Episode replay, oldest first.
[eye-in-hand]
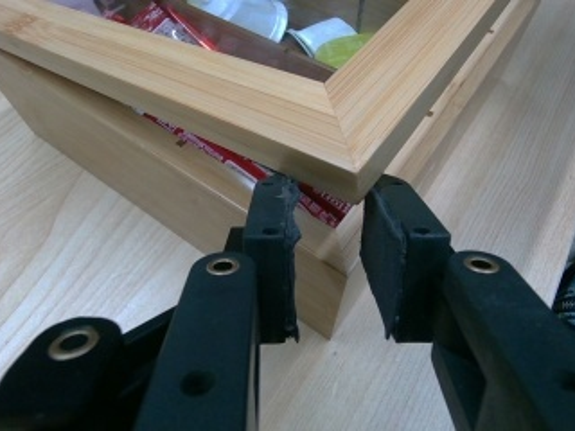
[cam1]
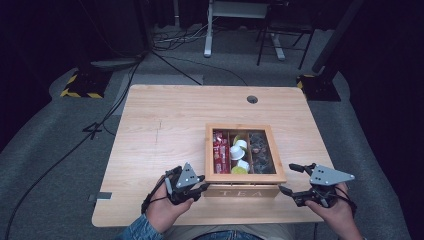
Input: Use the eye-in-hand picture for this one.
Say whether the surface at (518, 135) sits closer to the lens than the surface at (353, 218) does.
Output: no
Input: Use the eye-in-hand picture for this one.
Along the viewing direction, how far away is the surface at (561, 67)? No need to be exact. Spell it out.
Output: twenty-eight centimetres
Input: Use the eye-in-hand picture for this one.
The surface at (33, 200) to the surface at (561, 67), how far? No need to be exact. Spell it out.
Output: thirty-seven centimetres
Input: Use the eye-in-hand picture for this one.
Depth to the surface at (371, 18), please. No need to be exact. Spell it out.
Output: twenty-one centimetres
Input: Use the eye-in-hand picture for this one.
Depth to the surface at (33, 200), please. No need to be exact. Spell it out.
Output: twenty-three centimetres
